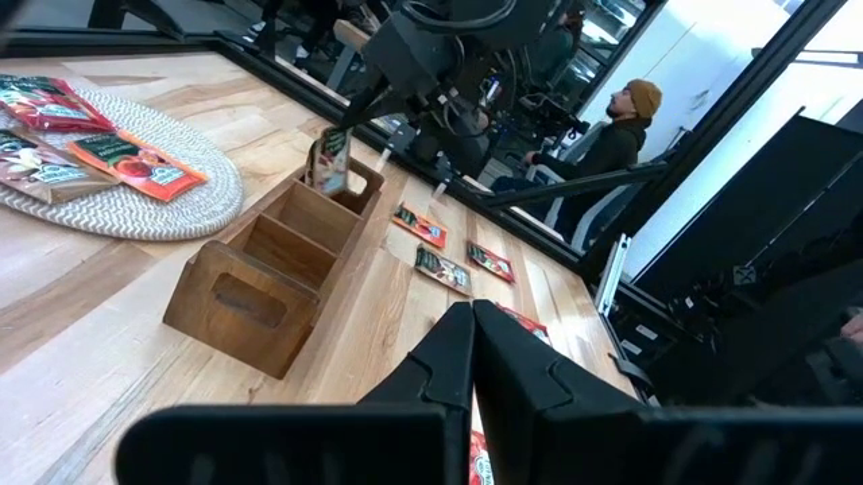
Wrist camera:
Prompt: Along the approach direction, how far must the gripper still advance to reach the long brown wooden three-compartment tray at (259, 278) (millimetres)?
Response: 120 millimetres

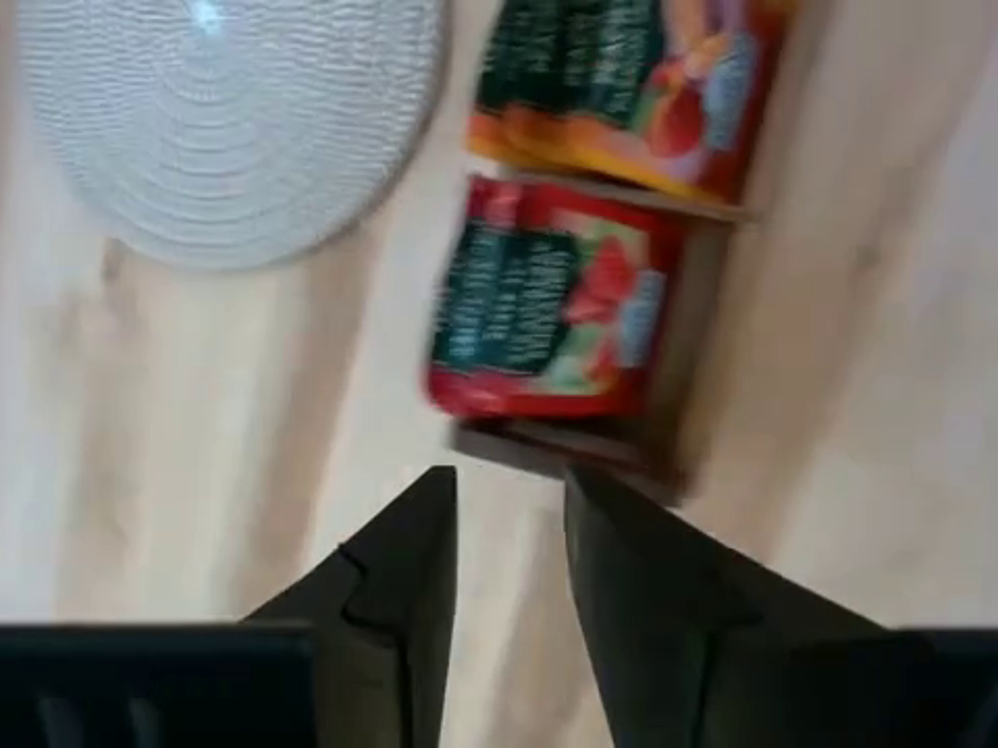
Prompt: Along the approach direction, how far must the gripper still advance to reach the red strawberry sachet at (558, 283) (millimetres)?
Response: 93 millimetres

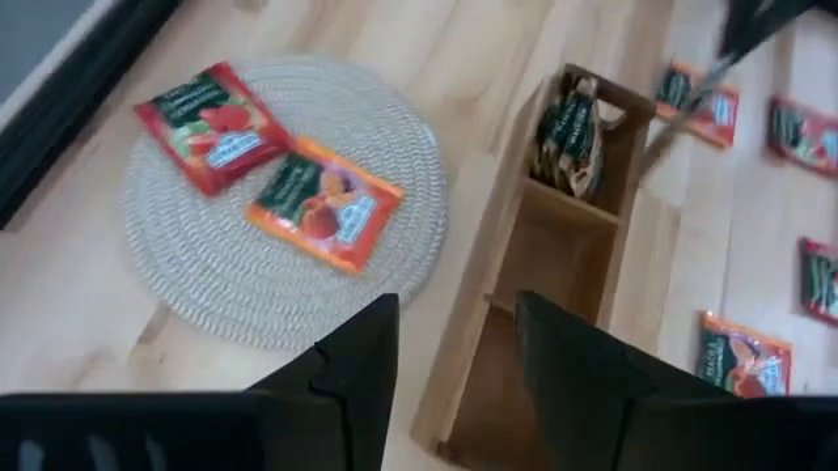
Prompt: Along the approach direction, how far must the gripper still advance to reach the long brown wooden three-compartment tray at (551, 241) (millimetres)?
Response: 179 millimetres

